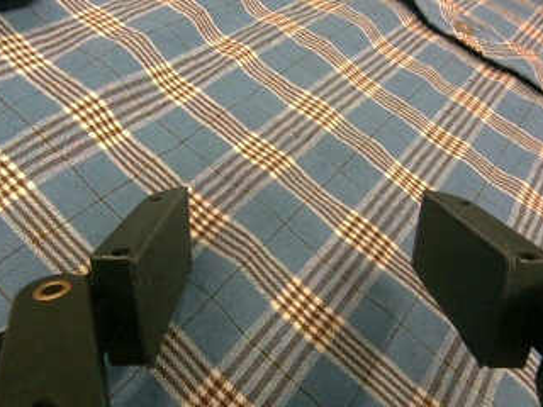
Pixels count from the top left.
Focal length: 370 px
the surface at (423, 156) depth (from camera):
21 centimetres
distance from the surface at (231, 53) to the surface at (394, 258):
14 centimetres
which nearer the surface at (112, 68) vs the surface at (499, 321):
the surface at (499, 321)
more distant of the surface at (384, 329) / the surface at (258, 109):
the surface at (258, 109)
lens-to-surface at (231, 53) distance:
21 centimetres
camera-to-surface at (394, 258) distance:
17 centimetres
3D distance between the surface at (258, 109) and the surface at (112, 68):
8 centimetres
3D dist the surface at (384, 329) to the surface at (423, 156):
10 centimetres
